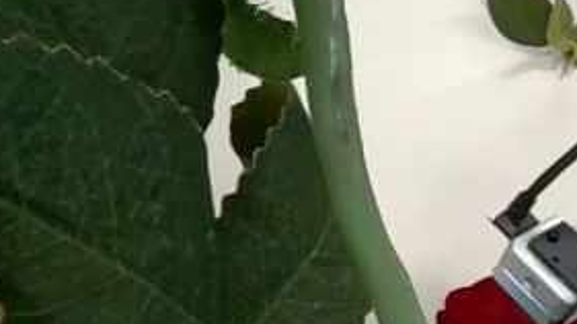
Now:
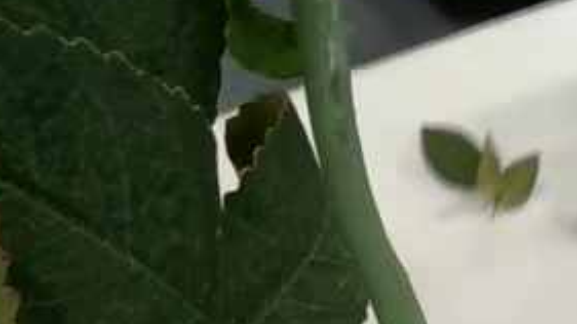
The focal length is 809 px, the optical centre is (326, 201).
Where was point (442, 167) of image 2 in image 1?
[509, 24]
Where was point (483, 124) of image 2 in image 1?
out of view
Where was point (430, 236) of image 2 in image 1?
[499, 96]
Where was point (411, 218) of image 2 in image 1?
[479, 78]
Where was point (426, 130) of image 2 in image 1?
out of view
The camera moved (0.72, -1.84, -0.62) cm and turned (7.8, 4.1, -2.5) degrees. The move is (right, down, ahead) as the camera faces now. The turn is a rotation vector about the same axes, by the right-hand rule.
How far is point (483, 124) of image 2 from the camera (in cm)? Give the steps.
Same point in image 1: out of view, so can't triangulate
Depth by eye ≈ 73.4 cm
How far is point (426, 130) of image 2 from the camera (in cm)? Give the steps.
Same point in image 1: out of view, so can't triangulate
Depth by eye ≈ 68.9 cm
